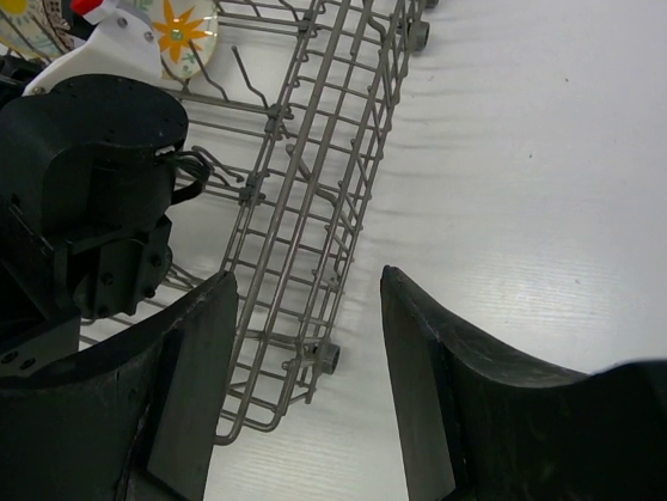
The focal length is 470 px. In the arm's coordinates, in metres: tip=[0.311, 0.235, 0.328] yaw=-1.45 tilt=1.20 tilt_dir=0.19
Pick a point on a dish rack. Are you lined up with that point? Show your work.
Dish rack: pixel (294, 156)
Spot straight below the gripper: (388, 340)
Offset right in the image ~ -0.020 m
Offset up in the image ~ 0.071 m
Image right, in the arm's axes = (cos(yaw), sin(yaw)) = (cos(-1.45), sin(-1.45)) = (0.121, -0.993)
Image up, in the arm's axes = (-sin(yaw), cos(yaw)) = (0.993, 0.121)
Move = offset right * image right + offset up * image up = -0.020 * (0.121, -0.993) + 0.071 * (0.993, 0.121) = (0.068, 0.028) m
Goal = tip + move = (0.311, 0.235) + (0.068, 0.028) = (0.379, 0.263) m
Length of the move = sqrt(0.068**2 + 0.028**2) = 0.074 m
Lined up (within 0.02 m)? 0.074 >= 0.02, so no
